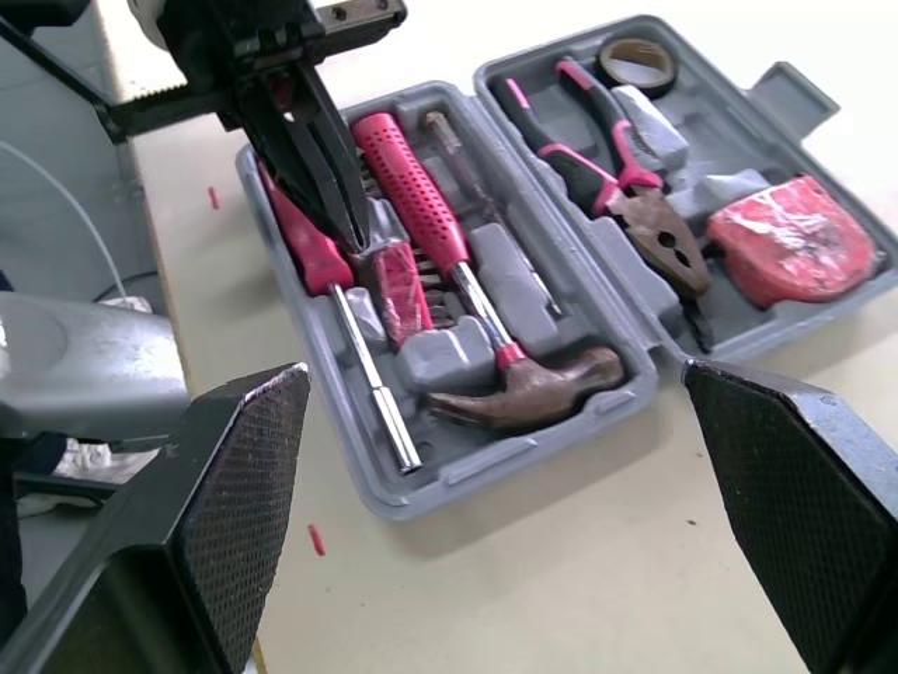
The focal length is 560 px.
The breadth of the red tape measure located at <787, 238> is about 6 centimeters.
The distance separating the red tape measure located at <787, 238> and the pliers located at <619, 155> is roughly 8 centimeters.
